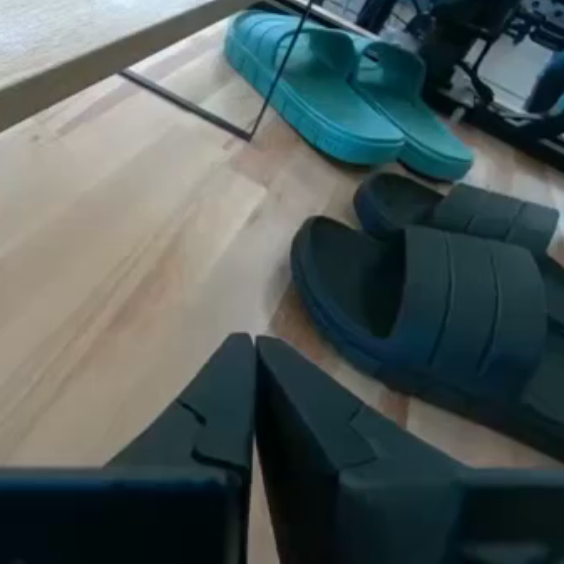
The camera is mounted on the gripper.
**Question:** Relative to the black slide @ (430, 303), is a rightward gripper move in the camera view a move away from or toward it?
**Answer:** toward

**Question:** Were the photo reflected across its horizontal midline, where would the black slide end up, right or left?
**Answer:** right

